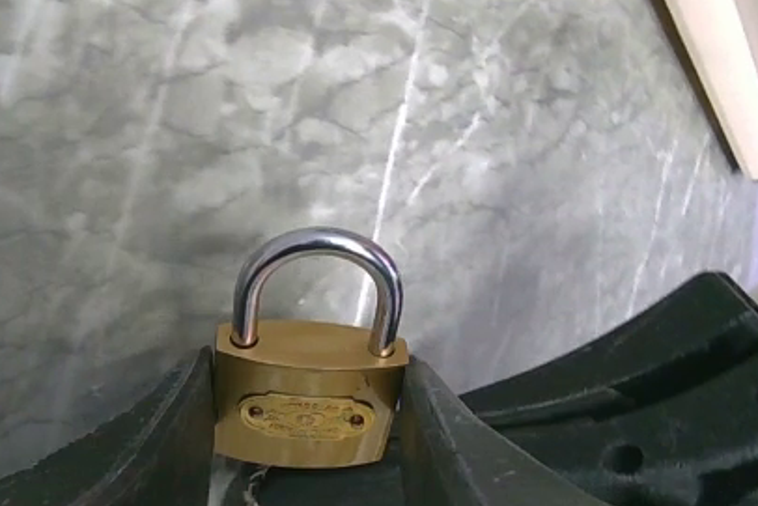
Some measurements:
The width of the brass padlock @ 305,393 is 1.5 inches.
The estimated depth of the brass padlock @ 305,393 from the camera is 5.5 inches.
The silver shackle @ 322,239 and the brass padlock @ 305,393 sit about 1.2 inches from each other.
